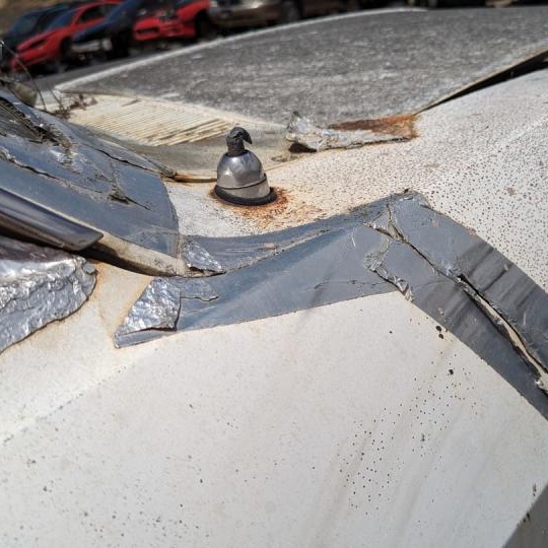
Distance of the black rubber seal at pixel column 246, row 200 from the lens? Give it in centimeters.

83.3 cm, roughly.

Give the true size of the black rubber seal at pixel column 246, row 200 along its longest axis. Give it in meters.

It's about 0.048 m long.

